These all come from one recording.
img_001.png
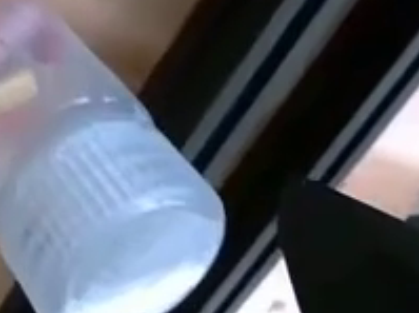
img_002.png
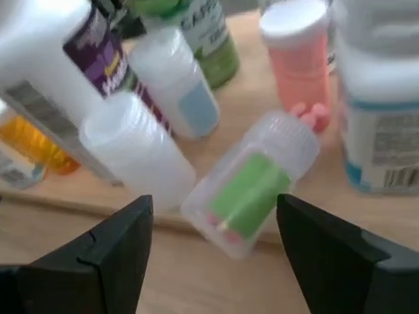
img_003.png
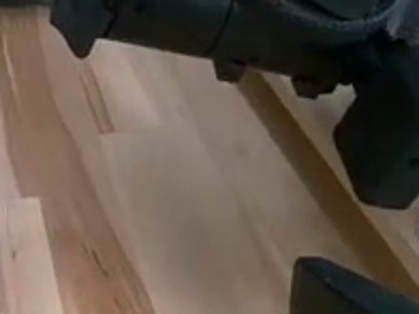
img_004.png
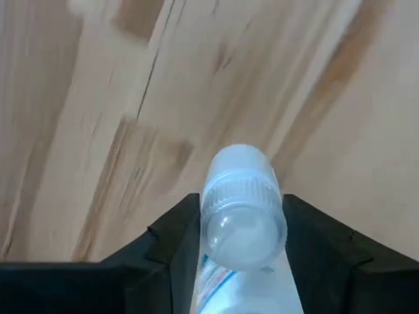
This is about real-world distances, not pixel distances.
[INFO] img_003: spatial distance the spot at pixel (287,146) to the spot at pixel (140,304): 0.156 meters
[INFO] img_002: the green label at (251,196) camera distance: 0.111 meters
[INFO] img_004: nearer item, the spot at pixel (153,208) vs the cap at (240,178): The cap at (240,178)
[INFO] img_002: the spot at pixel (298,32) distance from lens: 0.104 meters
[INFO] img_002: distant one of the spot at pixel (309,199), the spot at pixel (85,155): The spot at pixel (85,155)
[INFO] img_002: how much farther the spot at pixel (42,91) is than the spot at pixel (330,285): 0.043 meters
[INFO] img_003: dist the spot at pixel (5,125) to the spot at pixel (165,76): 0.120 meters
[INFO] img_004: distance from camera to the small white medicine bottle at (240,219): 0.095 meters
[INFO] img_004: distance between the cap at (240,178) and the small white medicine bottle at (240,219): 0.019 meters
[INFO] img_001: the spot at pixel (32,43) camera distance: 0.116 meters
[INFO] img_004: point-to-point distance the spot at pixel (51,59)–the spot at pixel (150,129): 0.063 meters
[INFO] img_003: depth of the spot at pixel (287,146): 0.444 meters
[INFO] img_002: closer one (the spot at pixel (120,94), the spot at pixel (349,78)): The spot at pixel (349,78)
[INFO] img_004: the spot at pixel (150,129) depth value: 0.164 meters
